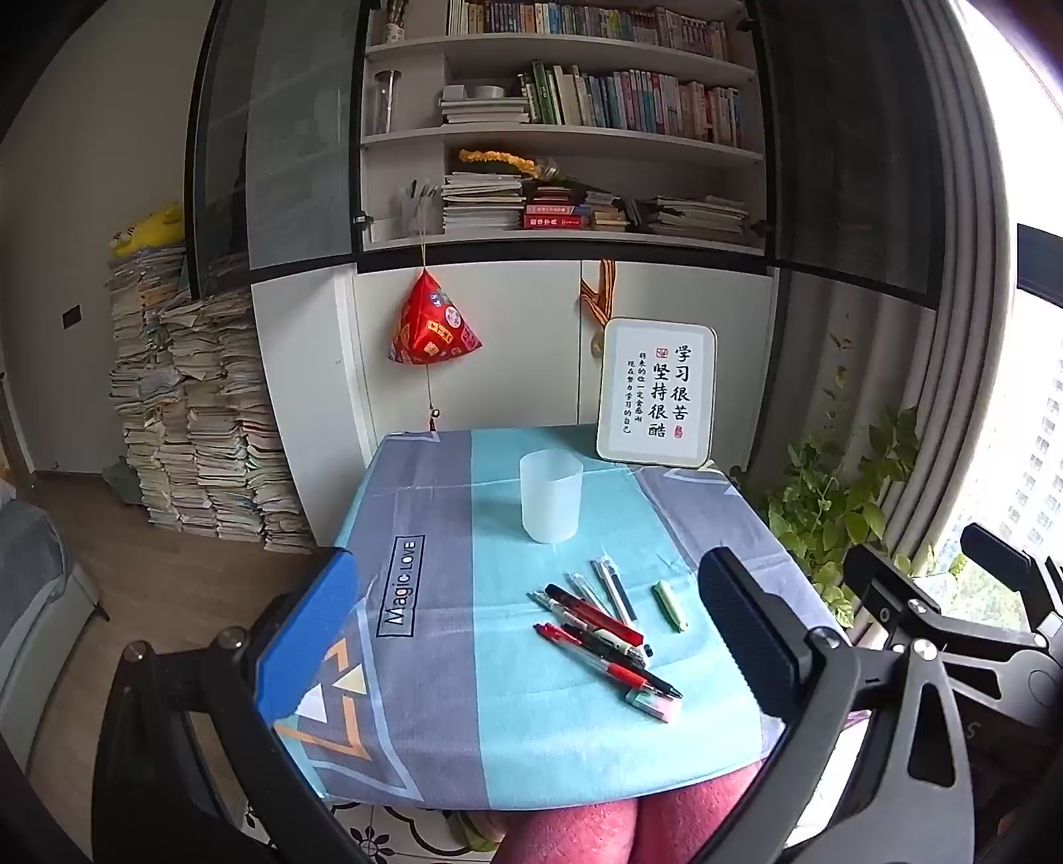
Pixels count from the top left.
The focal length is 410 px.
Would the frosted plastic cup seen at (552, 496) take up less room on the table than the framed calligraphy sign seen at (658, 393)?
yes
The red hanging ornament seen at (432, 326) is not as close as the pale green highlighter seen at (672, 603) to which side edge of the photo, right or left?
right
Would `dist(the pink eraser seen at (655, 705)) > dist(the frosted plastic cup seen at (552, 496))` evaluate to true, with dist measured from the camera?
no
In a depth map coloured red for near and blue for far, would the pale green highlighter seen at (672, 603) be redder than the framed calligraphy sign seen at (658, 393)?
yes
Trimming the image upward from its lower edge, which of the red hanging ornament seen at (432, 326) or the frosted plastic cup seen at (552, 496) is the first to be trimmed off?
the frosted plastic cup
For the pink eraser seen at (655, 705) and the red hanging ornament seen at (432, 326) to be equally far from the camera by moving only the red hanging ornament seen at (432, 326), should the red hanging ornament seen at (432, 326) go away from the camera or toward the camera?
toward the camera
